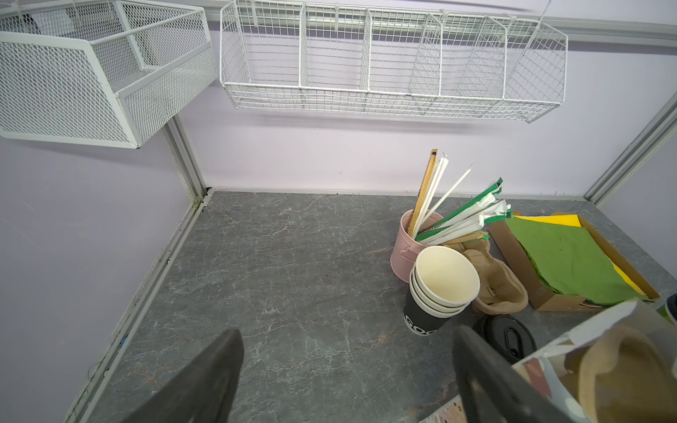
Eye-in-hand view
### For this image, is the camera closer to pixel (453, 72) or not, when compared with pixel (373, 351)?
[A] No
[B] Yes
A

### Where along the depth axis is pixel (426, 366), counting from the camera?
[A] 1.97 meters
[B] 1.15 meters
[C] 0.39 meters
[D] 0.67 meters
C

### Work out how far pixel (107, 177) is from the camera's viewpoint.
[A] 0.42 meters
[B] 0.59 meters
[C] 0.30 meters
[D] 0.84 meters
A

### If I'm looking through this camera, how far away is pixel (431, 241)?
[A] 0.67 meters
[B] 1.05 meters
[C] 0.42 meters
C

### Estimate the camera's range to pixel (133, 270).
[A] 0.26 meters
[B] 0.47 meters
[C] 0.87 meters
B

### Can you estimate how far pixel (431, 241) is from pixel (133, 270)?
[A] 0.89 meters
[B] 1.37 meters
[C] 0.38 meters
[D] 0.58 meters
D

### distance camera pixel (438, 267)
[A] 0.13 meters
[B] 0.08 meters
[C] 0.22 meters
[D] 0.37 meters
D

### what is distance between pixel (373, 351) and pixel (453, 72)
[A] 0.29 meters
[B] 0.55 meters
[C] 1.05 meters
B

